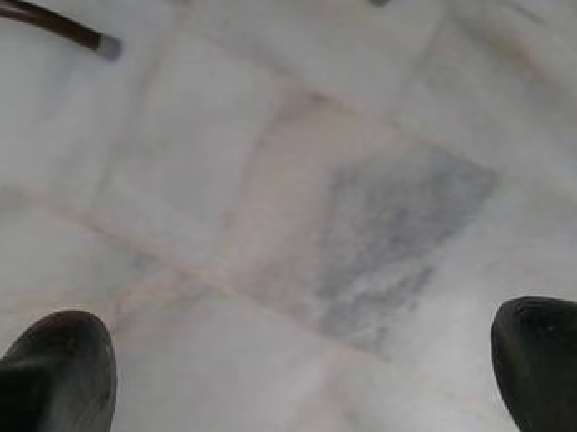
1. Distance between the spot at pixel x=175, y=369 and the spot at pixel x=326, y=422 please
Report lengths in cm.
~16.4 centimetres
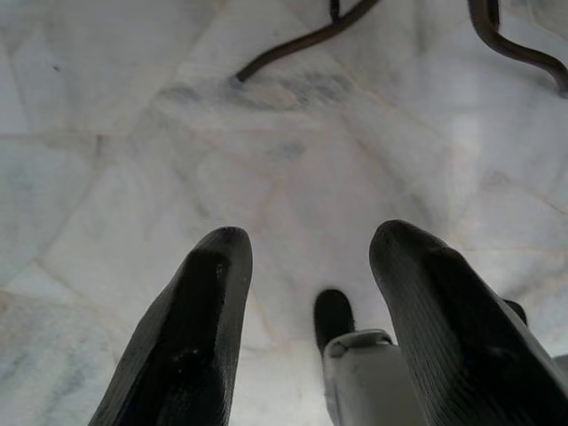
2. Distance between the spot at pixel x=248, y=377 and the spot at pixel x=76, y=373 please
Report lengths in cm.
~33.1 centimetres
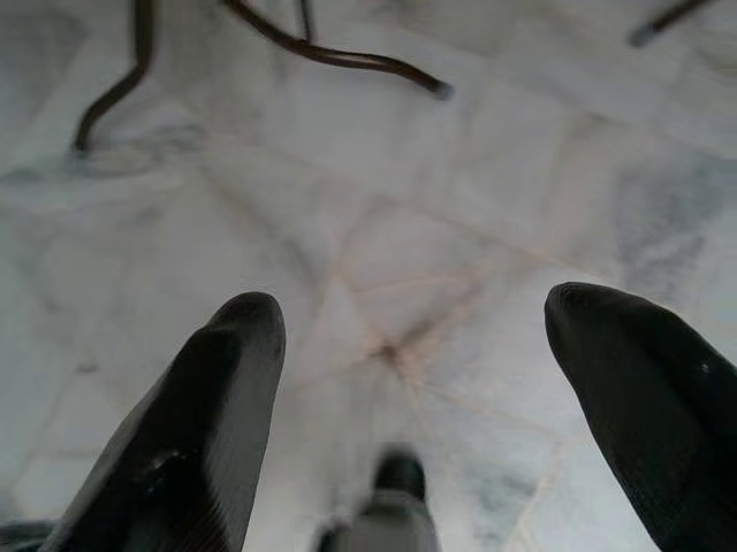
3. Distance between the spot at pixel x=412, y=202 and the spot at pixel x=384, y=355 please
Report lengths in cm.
~25.1 centimetres
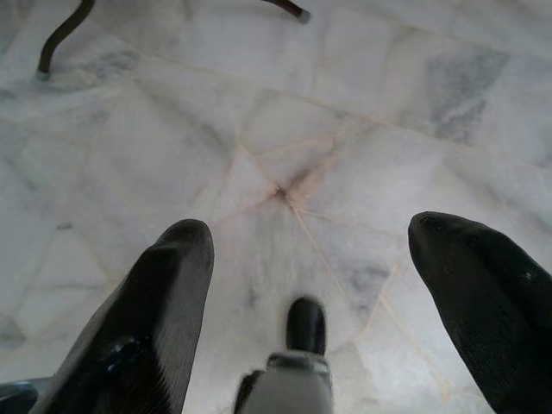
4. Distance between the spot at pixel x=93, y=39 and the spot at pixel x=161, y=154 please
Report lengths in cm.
~38.0 centimetres
